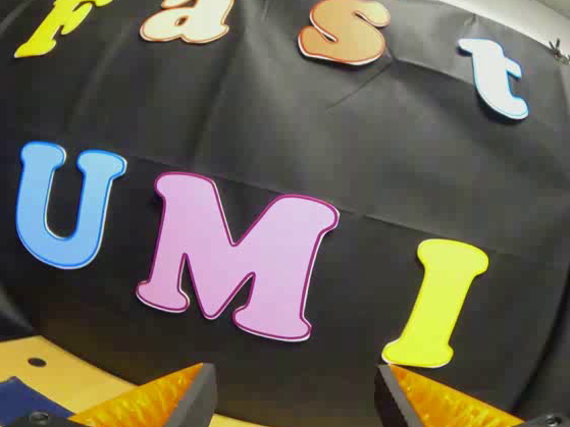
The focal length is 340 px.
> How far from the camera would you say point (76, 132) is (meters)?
Maybe 0.614 m.
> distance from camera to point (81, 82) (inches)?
That's 24.2 in.
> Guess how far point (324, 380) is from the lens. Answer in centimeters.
57.4 cm or so.
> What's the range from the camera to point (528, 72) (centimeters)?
Approximately 54.4 cm.
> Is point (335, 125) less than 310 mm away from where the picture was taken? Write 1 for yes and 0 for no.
0
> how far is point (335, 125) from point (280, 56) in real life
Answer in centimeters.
roughly 20.5 cm
